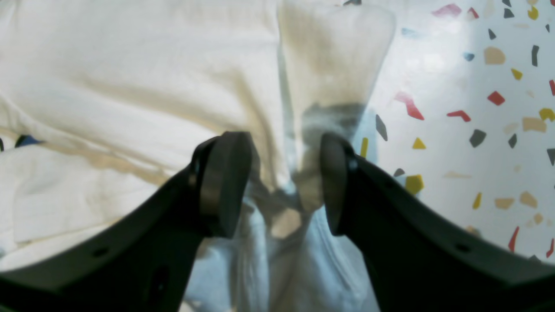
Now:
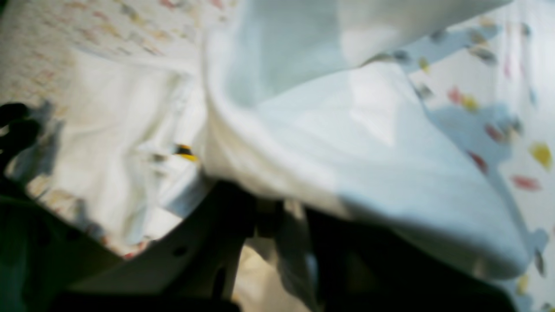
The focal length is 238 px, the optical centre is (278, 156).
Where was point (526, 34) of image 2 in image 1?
out of view
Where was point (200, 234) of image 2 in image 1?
on the gripper
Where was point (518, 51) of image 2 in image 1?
out of view
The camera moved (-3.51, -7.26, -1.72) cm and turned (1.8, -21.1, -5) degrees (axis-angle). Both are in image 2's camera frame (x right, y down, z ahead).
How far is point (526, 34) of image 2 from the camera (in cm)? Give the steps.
In image 1: out of view, so can't triangulate
Depth by eye ≈ 13.8 cm
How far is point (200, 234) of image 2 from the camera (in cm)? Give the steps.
In image 1: it moves with the camera, so can't triangulate
Depth by eye ≈ 6.1 cm
